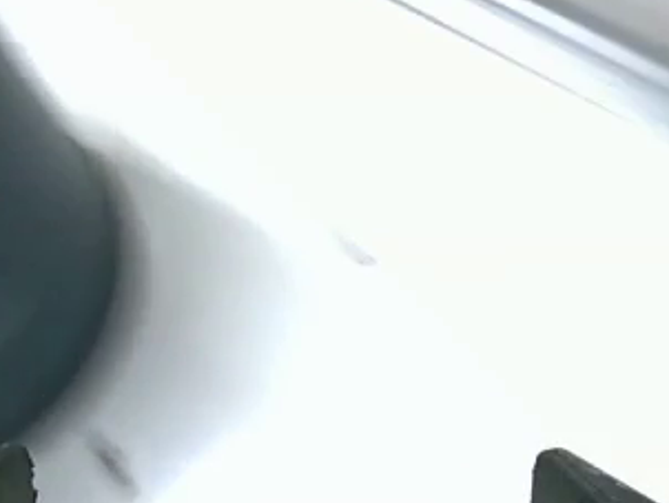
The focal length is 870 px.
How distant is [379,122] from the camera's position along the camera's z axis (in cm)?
49.9

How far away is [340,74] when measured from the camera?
0.517m

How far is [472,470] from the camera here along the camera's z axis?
1.331 feet

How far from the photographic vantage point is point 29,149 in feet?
1.215

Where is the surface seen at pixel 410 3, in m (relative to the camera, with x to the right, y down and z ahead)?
(0.045, -0.145, 0.534)

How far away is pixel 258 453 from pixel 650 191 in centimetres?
24.3

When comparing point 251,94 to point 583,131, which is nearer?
point 583,131

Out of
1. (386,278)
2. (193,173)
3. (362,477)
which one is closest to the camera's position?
(362,477)

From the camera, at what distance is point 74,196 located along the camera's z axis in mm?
422

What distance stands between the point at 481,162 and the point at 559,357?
117 mm

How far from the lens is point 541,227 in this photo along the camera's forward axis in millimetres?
459

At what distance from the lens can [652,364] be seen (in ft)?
1.376

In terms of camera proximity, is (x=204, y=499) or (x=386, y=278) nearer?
(x=204, y=499)

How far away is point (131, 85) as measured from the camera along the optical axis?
53.2cm

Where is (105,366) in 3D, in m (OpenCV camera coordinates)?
(-0.121, 0.061, 0.451)

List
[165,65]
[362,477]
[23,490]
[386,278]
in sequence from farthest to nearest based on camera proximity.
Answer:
1. [165,65]
2. [386,278]
3. [362,477]
4. [23,490]

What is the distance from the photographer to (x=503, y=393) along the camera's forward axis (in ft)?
1.382

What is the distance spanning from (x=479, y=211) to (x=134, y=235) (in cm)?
18.9

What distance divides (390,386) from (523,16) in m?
0.235

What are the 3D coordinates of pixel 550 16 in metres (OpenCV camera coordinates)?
(0.123, -0.133, 0.518)

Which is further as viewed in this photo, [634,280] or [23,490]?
[634,280]

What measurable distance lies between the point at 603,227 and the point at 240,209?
19.3 centimetres

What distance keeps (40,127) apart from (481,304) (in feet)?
0.742
